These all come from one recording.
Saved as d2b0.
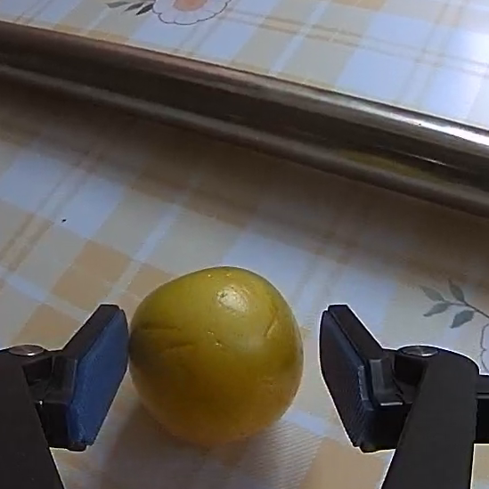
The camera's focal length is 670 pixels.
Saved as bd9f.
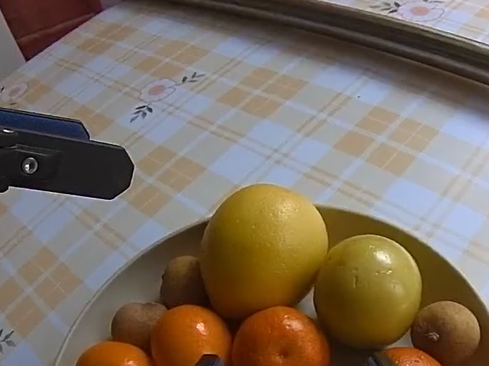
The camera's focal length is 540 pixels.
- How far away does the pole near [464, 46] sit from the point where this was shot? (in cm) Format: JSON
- {"answer_cm": 33.8}
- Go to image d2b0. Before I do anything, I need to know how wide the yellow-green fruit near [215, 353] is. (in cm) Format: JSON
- {"answer_cm": 3.9}
